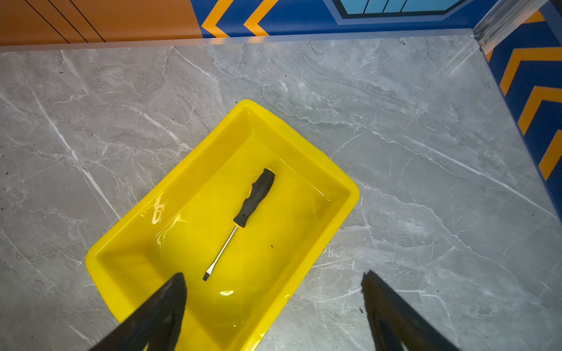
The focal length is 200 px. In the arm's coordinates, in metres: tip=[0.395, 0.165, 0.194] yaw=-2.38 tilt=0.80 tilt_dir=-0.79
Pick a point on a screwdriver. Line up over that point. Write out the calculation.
Screwdriver: pixel (262, 185)
Going straight down, the gripper lands at: (276, 257)
Error right in the image ≈ -0.017 m
Error up in the image ≈ 0.085 m
Image right, in the arm's axes = (cos(yaw), sin(yaw)) = (cos(-2.38), sin(-2.38)) = (-0.724, -0.690)
Image up, in the arm's axes = (-sin(yaw), cos(yaw)) = (0.690, -0.724)
Move = error right × image right + error up × image up = -0.017 × (-0.724, -0.690) + 0.085 × (0.690, -0.724) = (0.071, -0.050) m
Goal = tip + move = (0.395, 0.165) + (0.071, -0.050) = (0.466, 0.115) m
Length of the move = √(0.071² + (-0.050)²) = 0.087 m
Lined up to begin with (within 0.02 m)? 0.087 ≥ 0.02, so no
